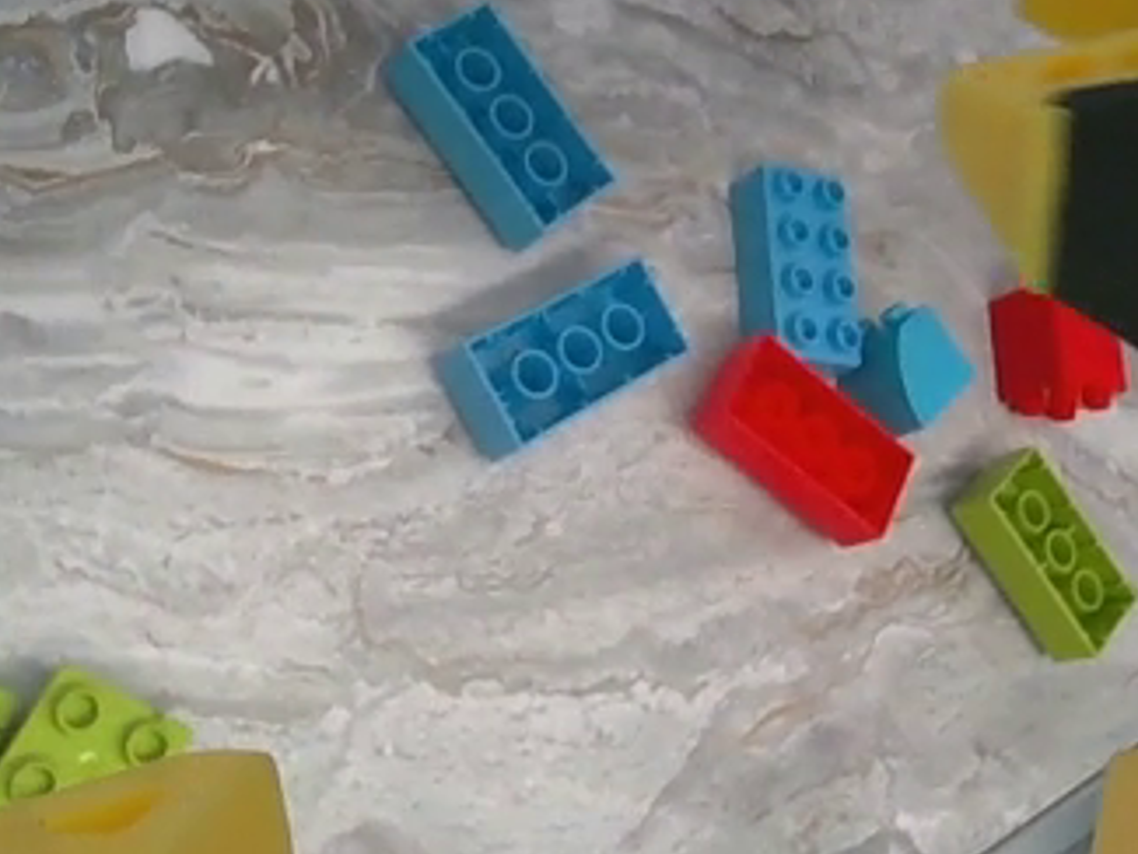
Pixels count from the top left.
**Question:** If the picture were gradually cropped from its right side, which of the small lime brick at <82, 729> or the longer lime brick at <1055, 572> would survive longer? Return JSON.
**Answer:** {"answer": "the small lime brick"}

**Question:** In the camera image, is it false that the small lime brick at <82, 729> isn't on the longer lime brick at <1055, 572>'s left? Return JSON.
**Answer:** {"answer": "yes"}

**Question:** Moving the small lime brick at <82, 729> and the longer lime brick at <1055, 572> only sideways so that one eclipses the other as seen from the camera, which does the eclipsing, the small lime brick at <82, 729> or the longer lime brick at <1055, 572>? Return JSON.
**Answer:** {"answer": "the small lime brick"}

